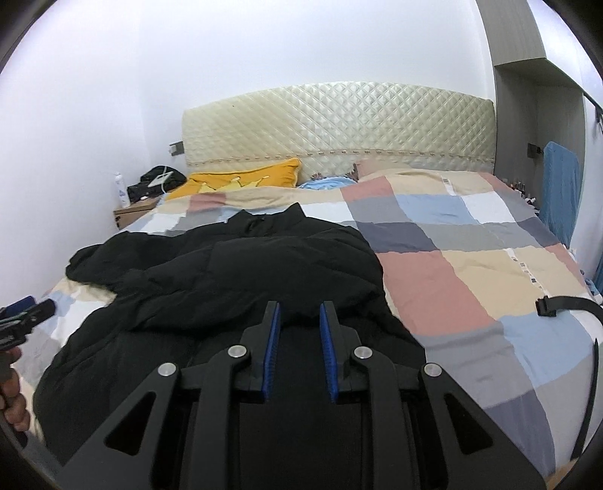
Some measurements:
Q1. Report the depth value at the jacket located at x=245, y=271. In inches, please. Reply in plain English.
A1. From where the picture was taken, the jacket located at x=245, y=271 is about 11.9 in away.

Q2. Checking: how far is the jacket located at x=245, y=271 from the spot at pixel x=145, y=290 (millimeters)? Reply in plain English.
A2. A string stretched from the jacket located at x=245, y=271 to the spot at pixel x=145, y=290 would measure 171 mm.

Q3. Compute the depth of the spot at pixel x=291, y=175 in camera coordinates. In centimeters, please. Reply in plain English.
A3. Along the camera's viewing axis, the spot at pixel x=291, y=175 is 100.7 cm out.

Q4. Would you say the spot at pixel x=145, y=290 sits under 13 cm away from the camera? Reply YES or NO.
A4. NO

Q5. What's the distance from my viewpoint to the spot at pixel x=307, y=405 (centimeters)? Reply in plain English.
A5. The spot at pixel x=307, y=405 lies at roughly 19.1 cm from the camera.

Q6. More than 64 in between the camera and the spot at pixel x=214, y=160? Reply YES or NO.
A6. NO

